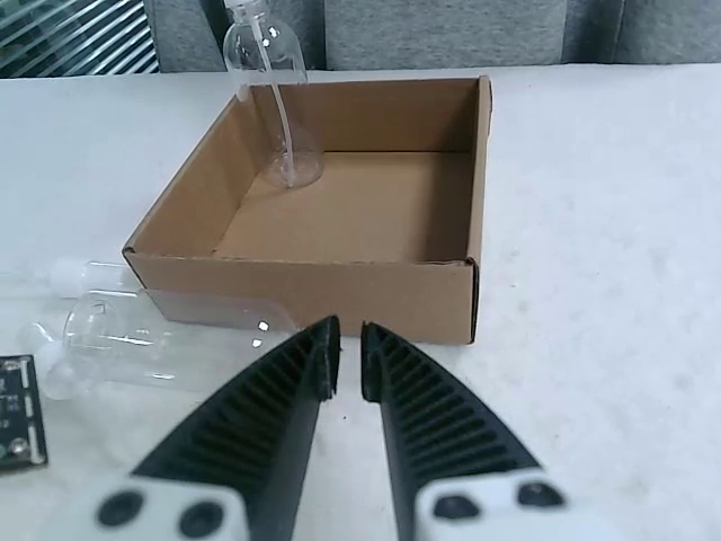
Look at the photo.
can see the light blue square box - No
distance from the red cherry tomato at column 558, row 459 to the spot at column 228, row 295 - Not in frame
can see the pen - No
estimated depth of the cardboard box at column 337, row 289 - 0.231 meters
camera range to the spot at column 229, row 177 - 0.343 meters
